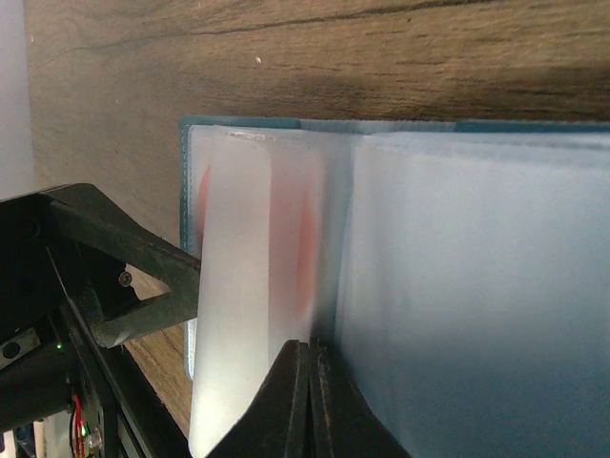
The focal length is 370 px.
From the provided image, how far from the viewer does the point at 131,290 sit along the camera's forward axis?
15.7 cm

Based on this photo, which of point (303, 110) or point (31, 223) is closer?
point (303, 110)

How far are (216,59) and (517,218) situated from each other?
10.9 centimetres

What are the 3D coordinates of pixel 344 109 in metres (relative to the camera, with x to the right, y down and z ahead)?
(0.010, -0.028, 0.088)

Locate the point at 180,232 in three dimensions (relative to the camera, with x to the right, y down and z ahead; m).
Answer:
(-0.048, 0.001, 0.144)

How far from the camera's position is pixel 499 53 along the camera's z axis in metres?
0.062

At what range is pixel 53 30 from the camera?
31.6cm

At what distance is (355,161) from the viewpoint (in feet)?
0.280

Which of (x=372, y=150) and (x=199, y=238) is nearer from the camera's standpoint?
(x=372, y=150)

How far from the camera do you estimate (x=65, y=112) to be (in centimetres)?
31.3

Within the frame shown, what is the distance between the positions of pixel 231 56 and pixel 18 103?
52.8 centimetres

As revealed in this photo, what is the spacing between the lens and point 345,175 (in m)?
0.087

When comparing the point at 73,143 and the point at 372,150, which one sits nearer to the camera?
the point at 372,150

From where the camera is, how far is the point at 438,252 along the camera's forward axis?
7.1 cm

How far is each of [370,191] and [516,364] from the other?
43 mm

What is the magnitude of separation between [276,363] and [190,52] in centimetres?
12.0

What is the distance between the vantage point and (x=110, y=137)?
225 mm

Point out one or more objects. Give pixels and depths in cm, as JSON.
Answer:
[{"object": "pinkish credit card", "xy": [303, 250], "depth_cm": 9.8}]
